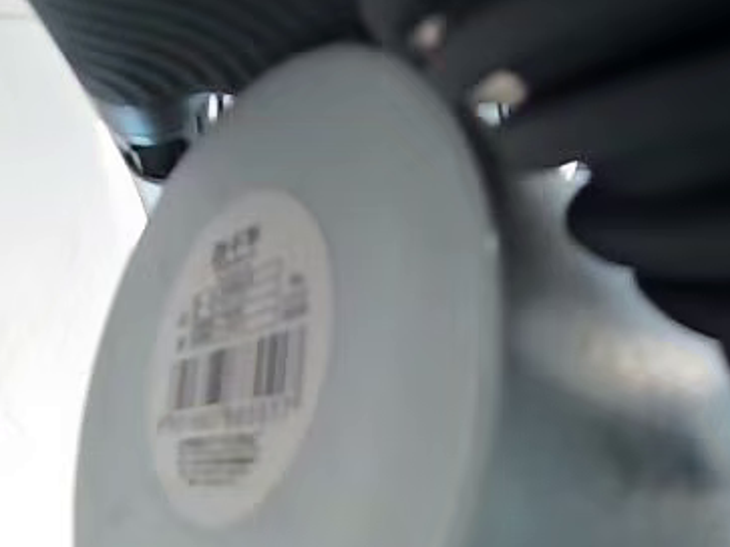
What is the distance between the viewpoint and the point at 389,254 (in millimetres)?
68

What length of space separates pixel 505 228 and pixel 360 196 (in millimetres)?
20

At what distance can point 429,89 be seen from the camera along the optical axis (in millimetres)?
69

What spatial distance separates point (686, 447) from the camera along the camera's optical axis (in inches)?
2.81

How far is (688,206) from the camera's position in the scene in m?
0.055

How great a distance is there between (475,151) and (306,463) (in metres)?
0.039

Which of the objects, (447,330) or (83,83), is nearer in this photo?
(447,330)

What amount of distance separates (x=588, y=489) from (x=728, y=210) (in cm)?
3.2

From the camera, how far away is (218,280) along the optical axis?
0.299 ft

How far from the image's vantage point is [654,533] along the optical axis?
0.229 feet

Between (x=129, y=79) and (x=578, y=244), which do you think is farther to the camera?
(x=129, y=79)

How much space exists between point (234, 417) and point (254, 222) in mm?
27

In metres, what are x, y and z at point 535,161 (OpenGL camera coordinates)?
(0.017, 0.011, -0.061)

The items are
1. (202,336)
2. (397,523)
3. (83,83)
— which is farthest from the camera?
(83,83)

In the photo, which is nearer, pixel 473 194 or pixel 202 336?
pixel 473 194

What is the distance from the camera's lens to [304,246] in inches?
3.11

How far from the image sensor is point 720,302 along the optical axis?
5.9 cm

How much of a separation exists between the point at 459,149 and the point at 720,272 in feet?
0.092

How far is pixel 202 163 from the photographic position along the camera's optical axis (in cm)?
10.2

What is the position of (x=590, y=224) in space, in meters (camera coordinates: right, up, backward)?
(0.023, 0.005, -0.062)

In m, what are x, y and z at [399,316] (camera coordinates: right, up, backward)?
(0.004, -0.005, -0.065)

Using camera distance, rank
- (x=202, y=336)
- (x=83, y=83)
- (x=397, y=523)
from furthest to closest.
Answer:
(x=83, y=83) > (x=202, y=336) > (x=397, y=523)
